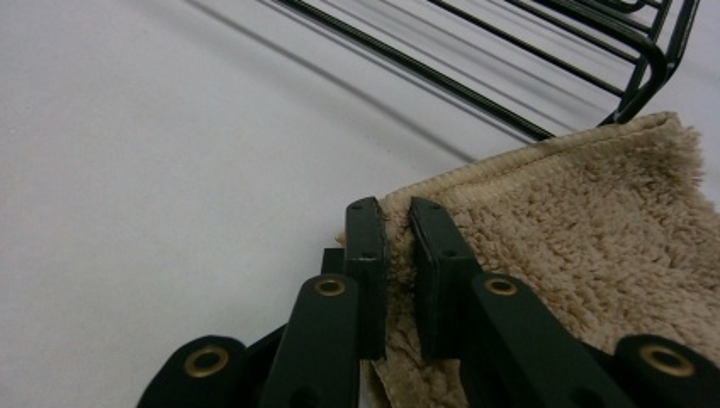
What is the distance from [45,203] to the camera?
114 mm

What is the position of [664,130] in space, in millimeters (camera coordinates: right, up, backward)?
(79, 19, -95)

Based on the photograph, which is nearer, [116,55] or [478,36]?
[116,55]

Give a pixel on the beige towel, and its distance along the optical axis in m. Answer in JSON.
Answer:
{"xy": [586, 237], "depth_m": 0.096}

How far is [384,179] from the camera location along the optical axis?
130 millimetres

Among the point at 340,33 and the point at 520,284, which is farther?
the point at 340,33

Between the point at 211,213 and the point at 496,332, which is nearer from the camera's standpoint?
the point at 496,332

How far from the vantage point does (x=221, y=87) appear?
5.58 inches

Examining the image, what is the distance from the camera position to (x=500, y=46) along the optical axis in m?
0.168

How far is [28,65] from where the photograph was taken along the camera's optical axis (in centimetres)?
13.7

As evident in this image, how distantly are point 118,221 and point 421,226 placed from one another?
0.307 feet

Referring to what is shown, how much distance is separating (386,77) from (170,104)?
84 millimetres

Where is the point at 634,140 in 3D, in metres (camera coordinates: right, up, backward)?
(0.073, 0.017, -0.097)

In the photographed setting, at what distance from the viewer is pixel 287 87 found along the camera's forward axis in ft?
0.475

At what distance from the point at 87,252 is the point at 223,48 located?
92 millimetres

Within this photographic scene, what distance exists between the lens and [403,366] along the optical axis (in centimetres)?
8.3

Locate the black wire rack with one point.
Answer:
(542,51)

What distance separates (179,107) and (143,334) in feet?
0.261

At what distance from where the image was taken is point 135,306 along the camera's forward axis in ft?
0.339
